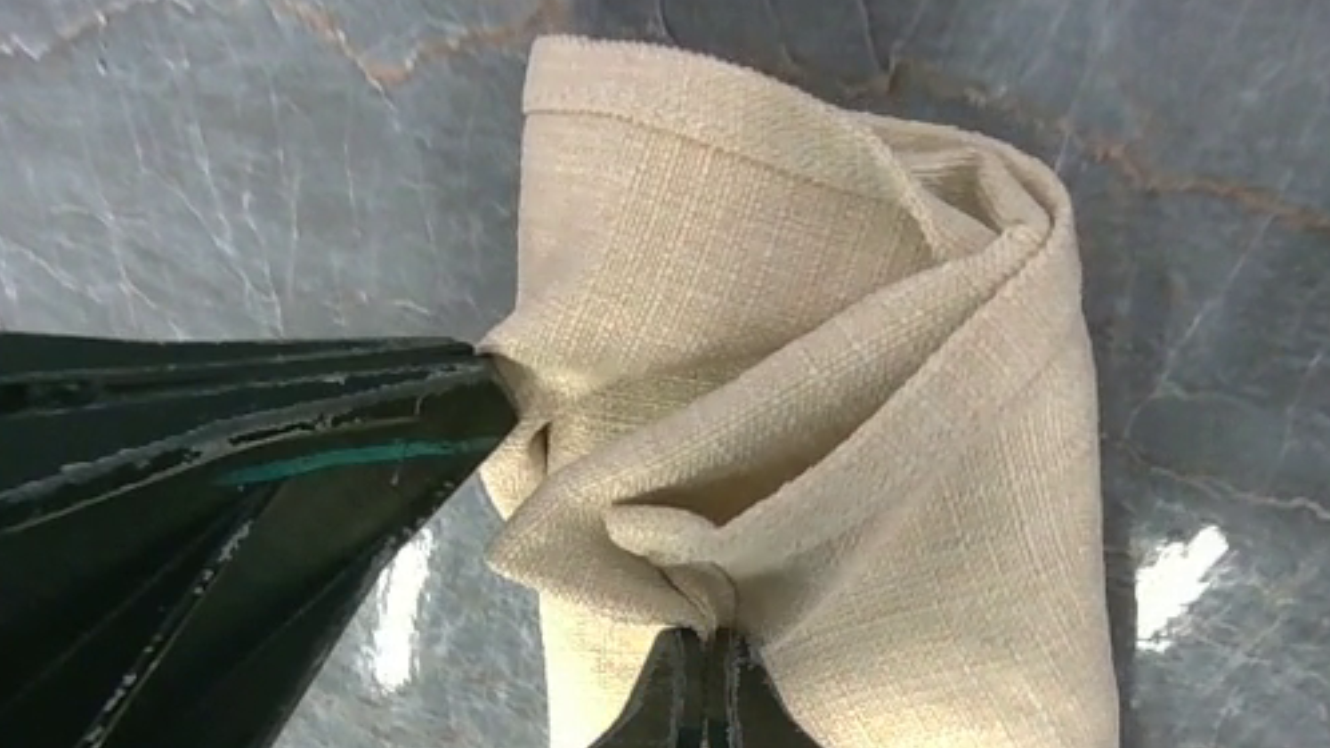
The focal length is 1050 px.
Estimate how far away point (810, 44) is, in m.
0.14
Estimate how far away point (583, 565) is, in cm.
13.3
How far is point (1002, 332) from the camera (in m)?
0.12
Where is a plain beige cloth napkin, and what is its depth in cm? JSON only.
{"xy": [791, 345], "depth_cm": 12.3}
